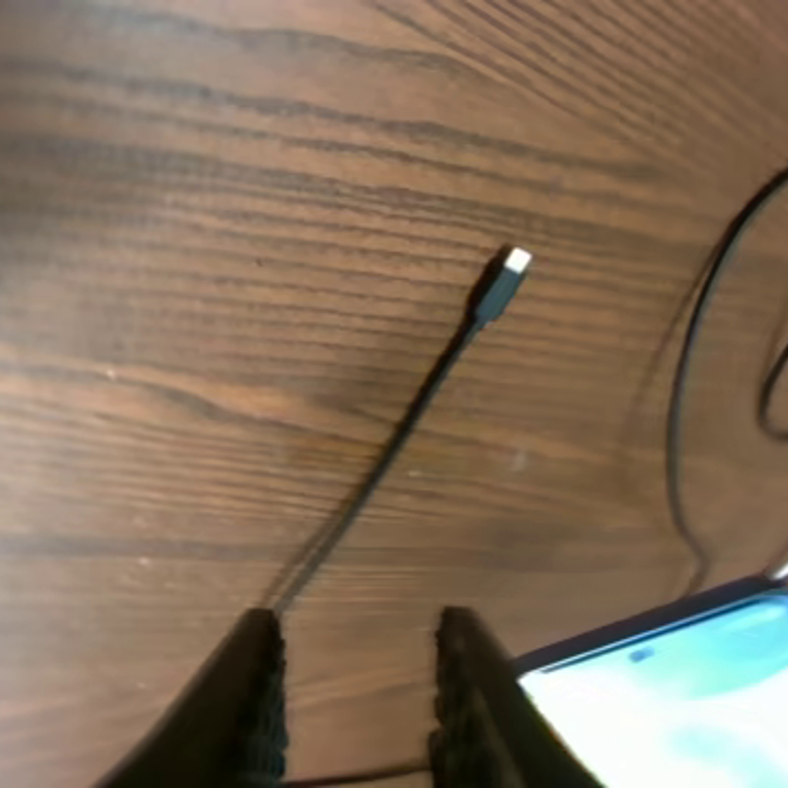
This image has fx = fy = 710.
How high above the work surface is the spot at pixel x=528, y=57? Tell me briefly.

Its height is 0.0 centimetres.

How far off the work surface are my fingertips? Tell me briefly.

The tips are 14.3 centimetres up.

